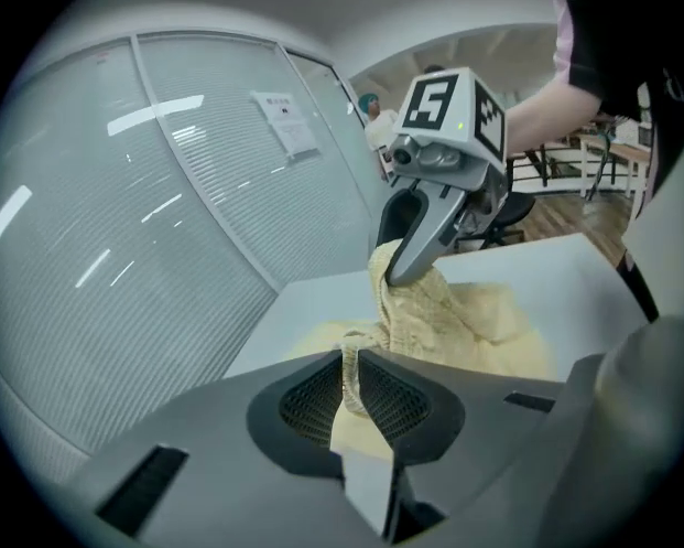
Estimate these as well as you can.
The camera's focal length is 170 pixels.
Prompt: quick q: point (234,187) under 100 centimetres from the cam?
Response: yes

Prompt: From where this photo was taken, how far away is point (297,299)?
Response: approximately 57.2 centimetres

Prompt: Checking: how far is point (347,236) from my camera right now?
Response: approximately 117.4 centimetres

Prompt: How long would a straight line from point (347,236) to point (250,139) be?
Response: approximately 83.3 centimetres

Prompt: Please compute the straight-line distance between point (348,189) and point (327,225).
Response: approximately 43.6 centimetres

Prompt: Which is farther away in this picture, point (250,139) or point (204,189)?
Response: point (250,139)

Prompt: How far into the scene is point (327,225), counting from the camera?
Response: approximately 101.7 centimetres

